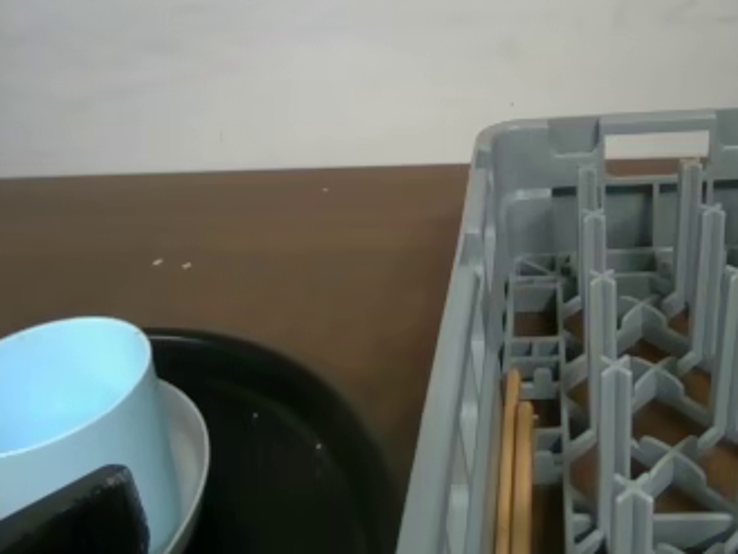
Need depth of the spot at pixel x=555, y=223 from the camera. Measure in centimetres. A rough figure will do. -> approx. 43 cm
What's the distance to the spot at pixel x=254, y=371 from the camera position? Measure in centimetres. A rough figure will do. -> approx. 40 cm
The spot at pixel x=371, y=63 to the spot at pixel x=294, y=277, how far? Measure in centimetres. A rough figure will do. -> approx. 21 cm
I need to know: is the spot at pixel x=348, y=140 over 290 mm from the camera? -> yes
